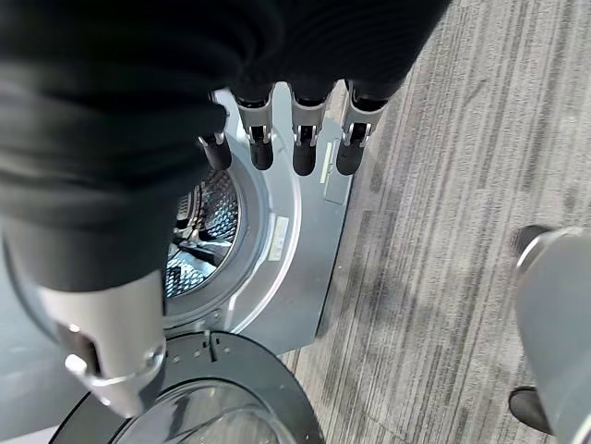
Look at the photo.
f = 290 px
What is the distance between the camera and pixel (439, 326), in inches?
22.7 in
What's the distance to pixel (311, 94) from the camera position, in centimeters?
11.6 cm
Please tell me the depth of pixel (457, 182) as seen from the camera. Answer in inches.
22.5 in
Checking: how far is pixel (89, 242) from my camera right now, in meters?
0.059 m
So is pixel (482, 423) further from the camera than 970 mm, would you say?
nope
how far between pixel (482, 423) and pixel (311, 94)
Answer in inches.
26.0 in
